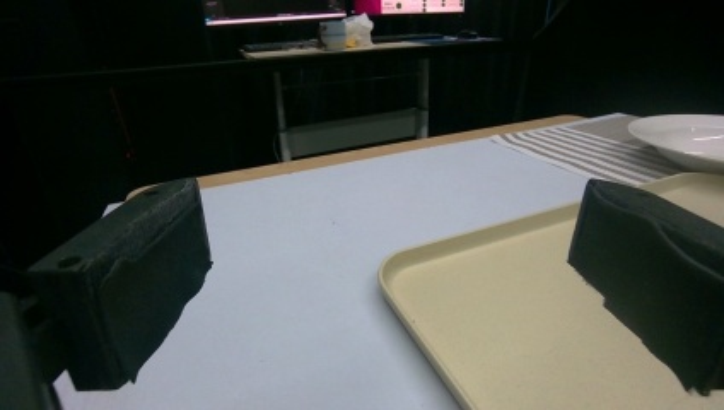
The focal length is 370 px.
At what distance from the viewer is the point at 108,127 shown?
4.273 feet

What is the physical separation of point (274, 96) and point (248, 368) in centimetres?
163.5

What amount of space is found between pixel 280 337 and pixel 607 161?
0.452 metres

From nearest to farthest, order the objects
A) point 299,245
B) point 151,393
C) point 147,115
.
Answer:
1. point 151,393
2. point 299,245
3. point 147,115

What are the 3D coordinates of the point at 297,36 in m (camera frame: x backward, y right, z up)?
(-1.643, -0.286, 0.750)

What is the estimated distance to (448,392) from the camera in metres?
0.192

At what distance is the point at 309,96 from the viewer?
184.6 cm

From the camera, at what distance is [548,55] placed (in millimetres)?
1218

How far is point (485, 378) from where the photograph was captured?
19.7 centimetres

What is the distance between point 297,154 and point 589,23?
4.230 ft

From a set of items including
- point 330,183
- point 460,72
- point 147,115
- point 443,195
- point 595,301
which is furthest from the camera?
point 460,72

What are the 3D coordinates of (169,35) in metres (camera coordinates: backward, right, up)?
(-1.359, -0.711, 0.629)

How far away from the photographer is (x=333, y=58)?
3.981 ft

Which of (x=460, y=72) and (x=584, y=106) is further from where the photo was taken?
(x=460, y=72)

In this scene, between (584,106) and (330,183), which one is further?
(584,106)

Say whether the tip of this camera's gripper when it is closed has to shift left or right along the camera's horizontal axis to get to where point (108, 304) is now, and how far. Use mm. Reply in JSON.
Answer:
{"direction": "left", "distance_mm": 52}

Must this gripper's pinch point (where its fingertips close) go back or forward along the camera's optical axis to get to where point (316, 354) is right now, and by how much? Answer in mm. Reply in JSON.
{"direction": "forward", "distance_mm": 106}

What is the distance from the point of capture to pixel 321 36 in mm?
1356

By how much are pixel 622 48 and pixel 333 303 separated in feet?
3.319

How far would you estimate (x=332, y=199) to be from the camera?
1.332 ft

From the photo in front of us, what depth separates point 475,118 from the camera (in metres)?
2.213

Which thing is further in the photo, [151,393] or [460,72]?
[460,72]

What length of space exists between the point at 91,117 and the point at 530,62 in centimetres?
156.3

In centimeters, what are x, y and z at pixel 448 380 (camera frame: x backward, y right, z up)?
(-18.5, 4.3, -8.8)

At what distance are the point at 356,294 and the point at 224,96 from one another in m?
1.572

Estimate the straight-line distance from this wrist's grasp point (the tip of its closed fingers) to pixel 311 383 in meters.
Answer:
0.135

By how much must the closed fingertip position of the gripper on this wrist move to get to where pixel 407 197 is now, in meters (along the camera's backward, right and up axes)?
(-0.292, 0.039, 0.011)
